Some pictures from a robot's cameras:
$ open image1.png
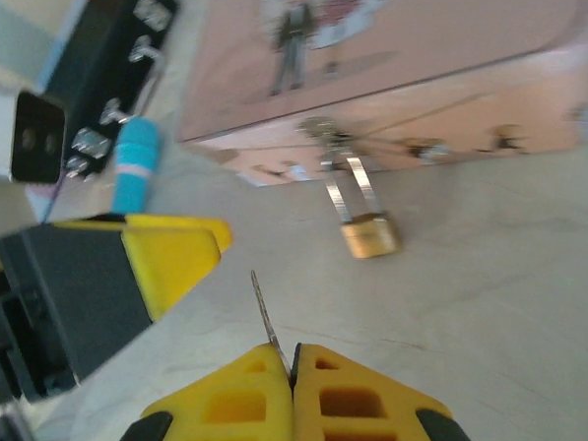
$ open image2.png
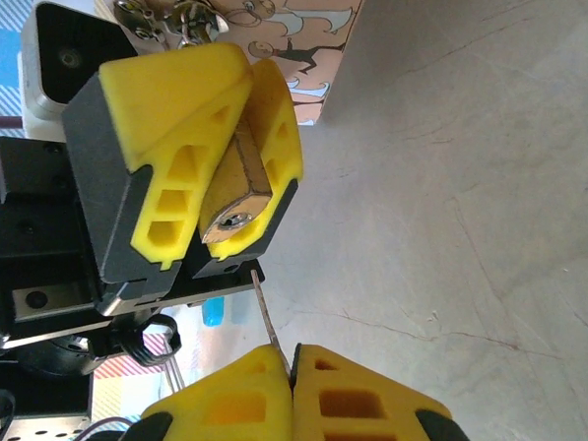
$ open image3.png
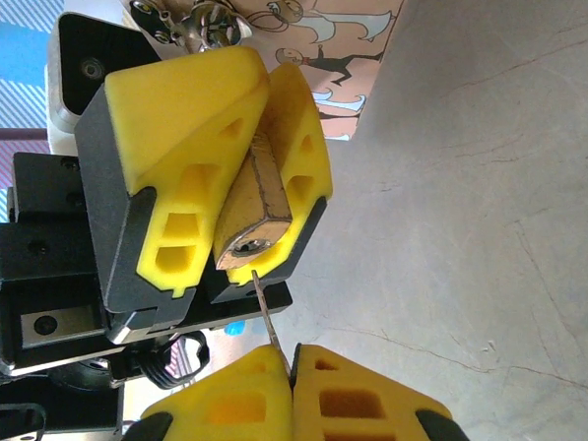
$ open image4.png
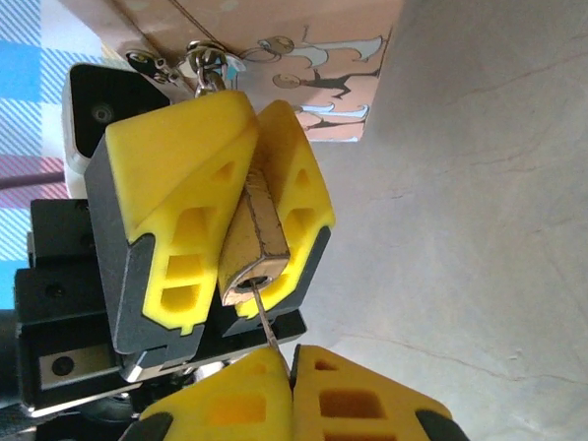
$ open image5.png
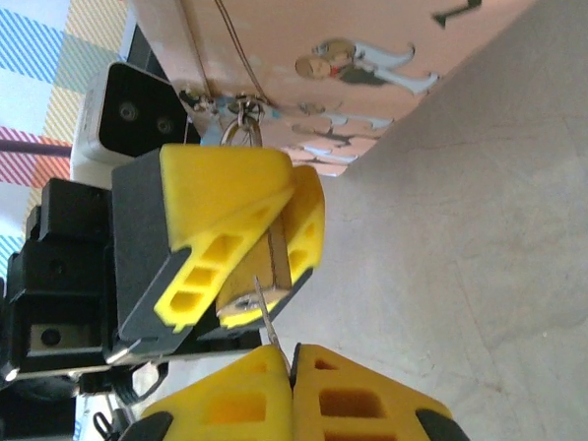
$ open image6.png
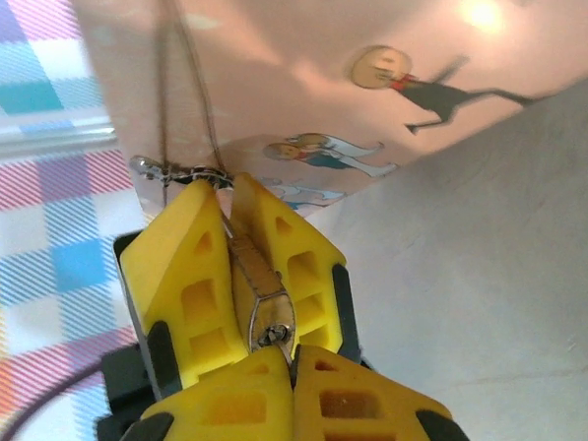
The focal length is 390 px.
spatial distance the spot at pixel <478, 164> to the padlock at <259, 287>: 129 mm
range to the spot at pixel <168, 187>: 161 mm
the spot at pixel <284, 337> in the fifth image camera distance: 286 mm
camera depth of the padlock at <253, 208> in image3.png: 90 mm
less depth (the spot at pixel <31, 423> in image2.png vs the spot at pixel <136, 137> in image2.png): The spot at pixel <136, 137> in image2.png
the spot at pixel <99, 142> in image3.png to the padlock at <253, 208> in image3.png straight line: 44 mm
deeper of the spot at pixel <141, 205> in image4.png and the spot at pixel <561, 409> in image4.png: The spot at pixel <561, 409> in image4.png
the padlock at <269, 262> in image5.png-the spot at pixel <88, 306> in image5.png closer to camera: The padlock at <269, 262> in image5.png
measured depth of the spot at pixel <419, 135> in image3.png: 197 mm
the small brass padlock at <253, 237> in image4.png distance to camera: 91 mm
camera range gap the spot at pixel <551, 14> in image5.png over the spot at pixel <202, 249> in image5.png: 67 mm
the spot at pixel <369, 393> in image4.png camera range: 69 mm
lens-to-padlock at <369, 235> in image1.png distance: 237 mm
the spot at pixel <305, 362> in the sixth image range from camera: 81 mm
